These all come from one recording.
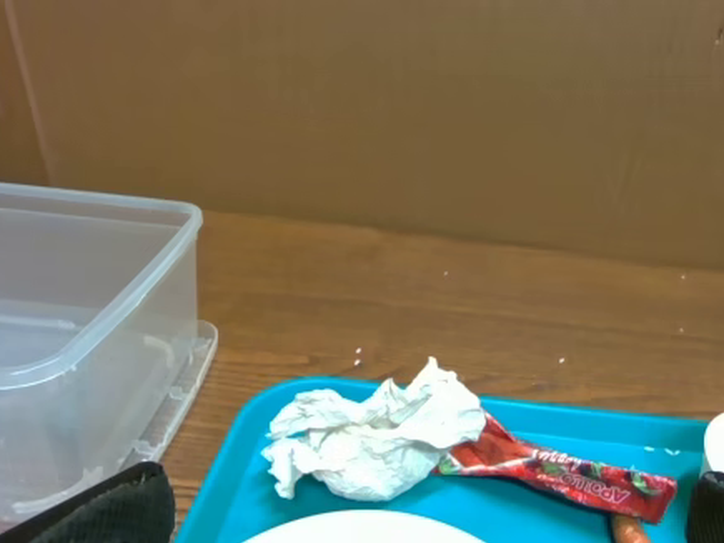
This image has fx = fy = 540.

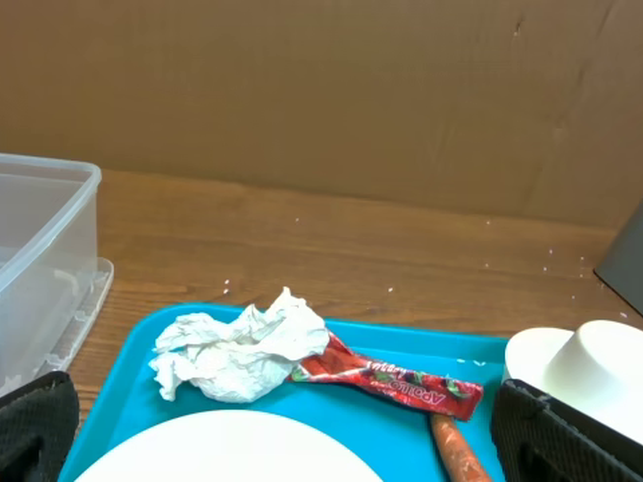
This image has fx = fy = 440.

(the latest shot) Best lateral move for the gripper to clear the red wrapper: left.
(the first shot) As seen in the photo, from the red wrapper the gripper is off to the left.
